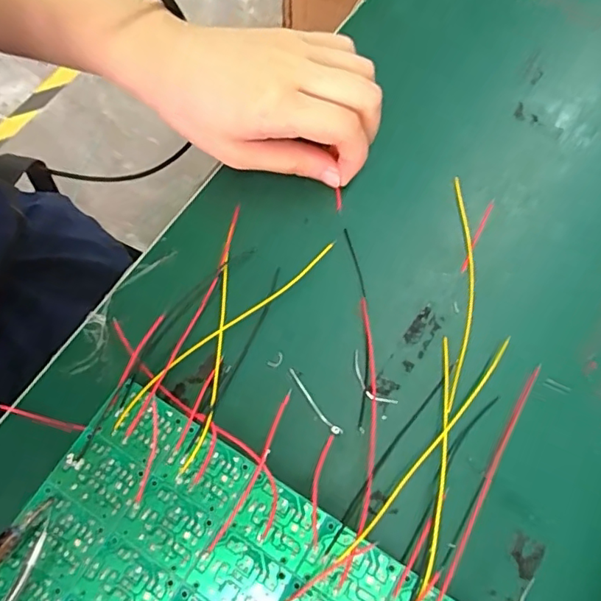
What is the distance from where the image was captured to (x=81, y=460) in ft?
0.726

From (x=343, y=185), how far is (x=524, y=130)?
111 millimetres

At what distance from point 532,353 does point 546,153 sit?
0.388 feet

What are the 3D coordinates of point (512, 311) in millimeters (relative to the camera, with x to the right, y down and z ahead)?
(103, 6, 259)

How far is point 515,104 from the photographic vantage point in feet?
0.997

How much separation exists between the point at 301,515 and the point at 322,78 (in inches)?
7.61

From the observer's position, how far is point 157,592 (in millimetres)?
205

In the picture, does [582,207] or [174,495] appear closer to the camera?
[174,495]

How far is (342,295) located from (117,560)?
0.150 meters

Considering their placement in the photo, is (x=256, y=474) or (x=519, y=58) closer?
(x=256, y=474)

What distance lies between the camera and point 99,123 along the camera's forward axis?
4.064 ft

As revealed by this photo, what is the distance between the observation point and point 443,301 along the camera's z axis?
26.1 cm

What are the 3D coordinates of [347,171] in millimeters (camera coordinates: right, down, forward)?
(24, -66, 271)

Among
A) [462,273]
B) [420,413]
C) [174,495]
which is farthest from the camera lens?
[462,273]

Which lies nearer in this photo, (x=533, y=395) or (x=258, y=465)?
(x=258, y=465)

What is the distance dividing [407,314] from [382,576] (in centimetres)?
11.5

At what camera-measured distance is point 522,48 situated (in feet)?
1.045

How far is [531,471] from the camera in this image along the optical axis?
0.769 ft

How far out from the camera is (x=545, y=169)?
0.291 metres

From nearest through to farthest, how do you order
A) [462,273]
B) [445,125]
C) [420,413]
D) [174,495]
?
[174,495], [420,413], [462,273], [445,125]

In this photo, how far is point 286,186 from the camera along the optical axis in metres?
0.280

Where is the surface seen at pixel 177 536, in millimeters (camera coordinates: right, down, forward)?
(-49, 94, 212)
